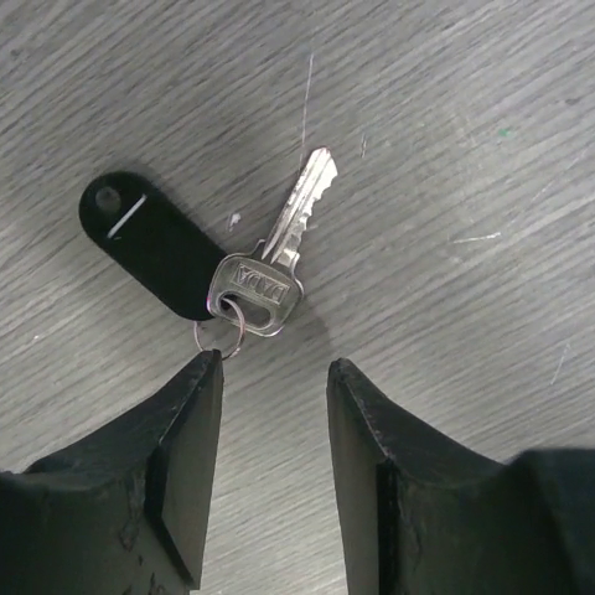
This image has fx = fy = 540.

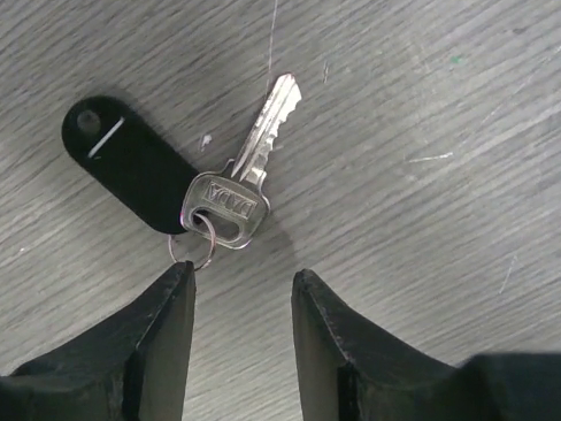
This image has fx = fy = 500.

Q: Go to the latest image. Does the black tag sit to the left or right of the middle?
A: Left
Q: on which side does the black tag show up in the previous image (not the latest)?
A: Left
